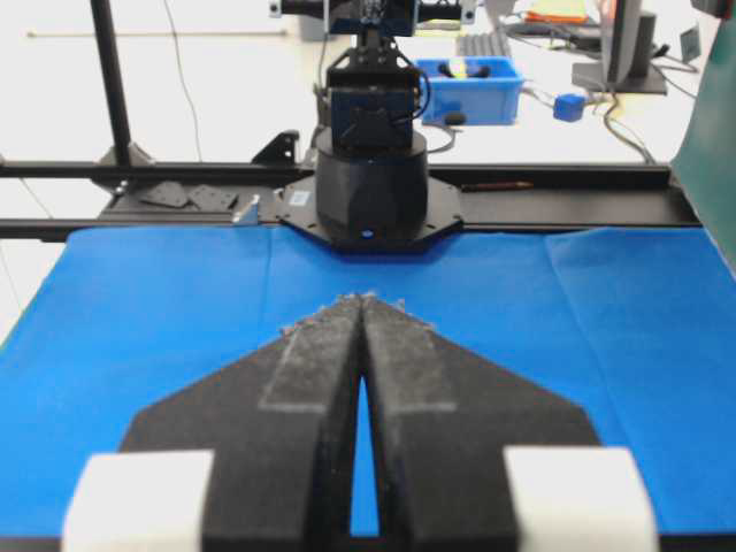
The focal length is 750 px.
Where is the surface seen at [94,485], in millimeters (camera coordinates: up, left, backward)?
(-21, 28, -77)

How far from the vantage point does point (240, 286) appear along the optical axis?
67.0 centimetres

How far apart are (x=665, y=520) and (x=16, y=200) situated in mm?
967

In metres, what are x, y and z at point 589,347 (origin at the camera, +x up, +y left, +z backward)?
(-0.047, -0.175, -0.577)

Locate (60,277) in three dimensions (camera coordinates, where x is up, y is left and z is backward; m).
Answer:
(0.008, 0.275, -0.679)

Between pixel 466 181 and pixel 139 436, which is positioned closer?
pixel 139 436

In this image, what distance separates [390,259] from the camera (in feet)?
2.272

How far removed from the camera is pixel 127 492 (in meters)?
0.077

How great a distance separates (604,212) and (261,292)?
0.389 m

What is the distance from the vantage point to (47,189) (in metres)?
0.934

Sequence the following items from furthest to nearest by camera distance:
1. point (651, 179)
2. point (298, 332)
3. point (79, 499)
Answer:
point (651, 179) → point (298, 332) → point (79, 499)

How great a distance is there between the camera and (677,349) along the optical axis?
1.879 feet

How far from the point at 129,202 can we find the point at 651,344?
57.9 centimetres

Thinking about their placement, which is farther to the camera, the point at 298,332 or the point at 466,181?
the point at 466,181

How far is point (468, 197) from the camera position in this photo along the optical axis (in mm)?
832

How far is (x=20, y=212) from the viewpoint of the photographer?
892 millimetres

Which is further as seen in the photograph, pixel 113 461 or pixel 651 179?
pixel 651 179

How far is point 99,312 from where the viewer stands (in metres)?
0.633

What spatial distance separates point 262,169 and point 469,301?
0.369 meters

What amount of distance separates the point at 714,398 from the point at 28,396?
48.8cm

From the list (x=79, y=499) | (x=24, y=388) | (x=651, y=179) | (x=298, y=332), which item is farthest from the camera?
(x=651, y=179)

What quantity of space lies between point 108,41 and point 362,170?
369 millimetres

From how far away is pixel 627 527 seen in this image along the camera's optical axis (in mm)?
78
